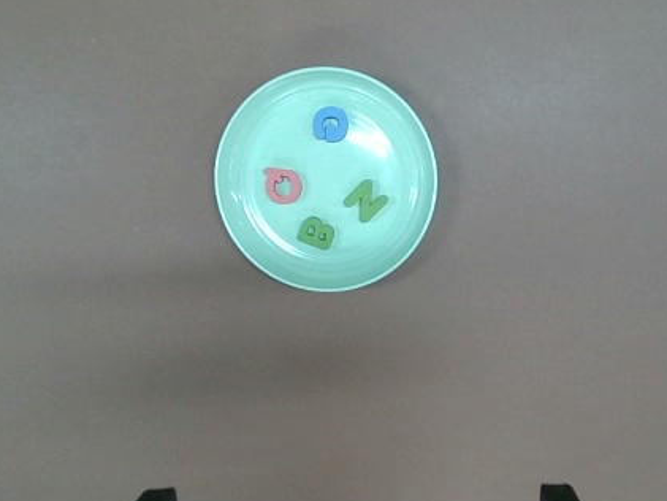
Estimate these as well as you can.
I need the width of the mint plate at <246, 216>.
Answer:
199 millimetres, roughly.
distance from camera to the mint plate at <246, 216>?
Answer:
Maybe 563 millimetres.
